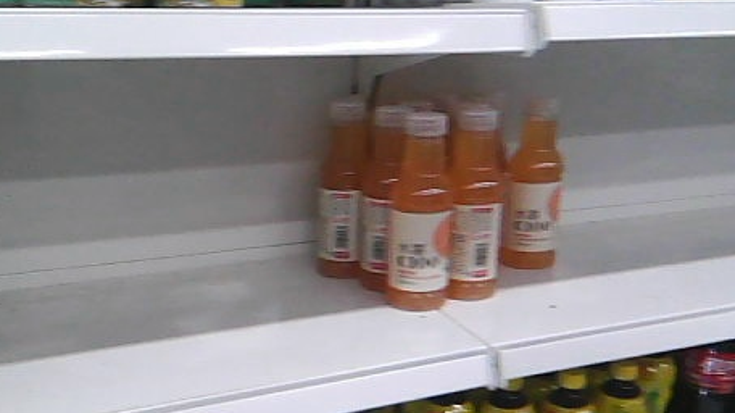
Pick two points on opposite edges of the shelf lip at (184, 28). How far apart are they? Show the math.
Physical size ≈ 3.0 cm
Opposite edges: (184, 11), (185, 57)
Size in the image = √((185 − 184)² + (57 − 11)²) = 46 px
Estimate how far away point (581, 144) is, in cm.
107.0
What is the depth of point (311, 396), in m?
0.645
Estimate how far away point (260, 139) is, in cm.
87.7
